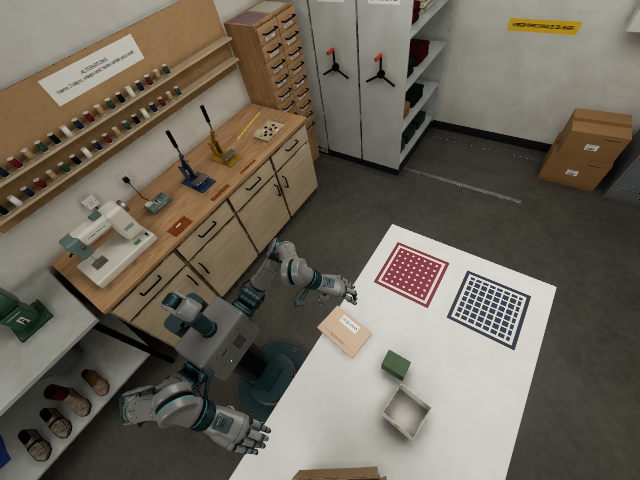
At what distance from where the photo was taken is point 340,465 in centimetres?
112.3

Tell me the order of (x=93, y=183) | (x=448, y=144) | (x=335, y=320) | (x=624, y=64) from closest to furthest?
1. (x=335, y=320)
2. (x=93, y=183)
3. (x=624, y=64)
4. (x=448, y=144)

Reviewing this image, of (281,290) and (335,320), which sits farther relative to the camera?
(281,290)

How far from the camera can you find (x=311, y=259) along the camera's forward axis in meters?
2.718

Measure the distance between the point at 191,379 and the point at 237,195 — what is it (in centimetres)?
138.3

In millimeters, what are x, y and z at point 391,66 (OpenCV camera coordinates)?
(566, -1375, 2340)

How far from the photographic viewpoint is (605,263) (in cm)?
229.7

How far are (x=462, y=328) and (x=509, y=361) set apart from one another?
21.0 centimetres

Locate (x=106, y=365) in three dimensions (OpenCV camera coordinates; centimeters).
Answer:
(-151.0, 88.8, 208.9)

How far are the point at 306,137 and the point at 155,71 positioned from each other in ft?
3.949

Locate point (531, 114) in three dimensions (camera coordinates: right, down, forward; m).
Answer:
(2.070, -1.228, 2.891)

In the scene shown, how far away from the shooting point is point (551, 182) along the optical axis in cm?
283.1

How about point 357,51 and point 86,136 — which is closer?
point 86,136

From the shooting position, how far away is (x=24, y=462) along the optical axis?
1.801 meters

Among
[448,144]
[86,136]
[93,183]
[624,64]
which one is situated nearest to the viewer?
[86,136]

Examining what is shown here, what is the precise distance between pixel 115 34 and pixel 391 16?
1.788m

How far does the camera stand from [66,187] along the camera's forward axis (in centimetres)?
185.1

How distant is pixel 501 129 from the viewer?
3.150 metres

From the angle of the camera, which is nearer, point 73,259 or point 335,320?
point 335,320

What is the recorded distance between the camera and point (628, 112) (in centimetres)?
248.1

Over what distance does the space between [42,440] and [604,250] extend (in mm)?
4193

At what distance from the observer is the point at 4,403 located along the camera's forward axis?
1.436 m

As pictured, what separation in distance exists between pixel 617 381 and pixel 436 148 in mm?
2497
